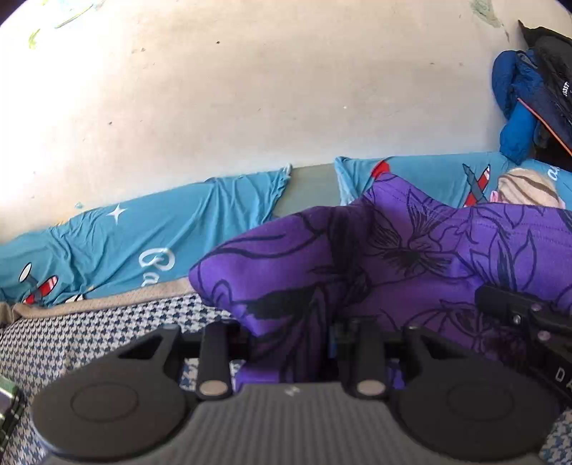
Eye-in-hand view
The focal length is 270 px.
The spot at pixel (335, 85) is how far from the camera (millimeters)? Estimated at 506 millimeters.
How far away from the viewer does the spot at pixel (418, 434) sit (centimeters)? 4.1 centimeters.
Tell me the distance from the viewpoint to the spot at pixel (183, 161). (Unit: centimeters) Approximately 50.4 centimeters.
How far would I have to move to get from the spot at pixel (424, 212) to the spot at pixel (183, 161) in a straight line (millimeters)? Estimated: 481 millimeters.
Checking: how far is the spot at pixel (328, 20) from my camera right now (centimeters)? 43.4 centimeters.
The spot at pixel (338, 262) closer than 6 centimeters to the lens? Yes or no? no
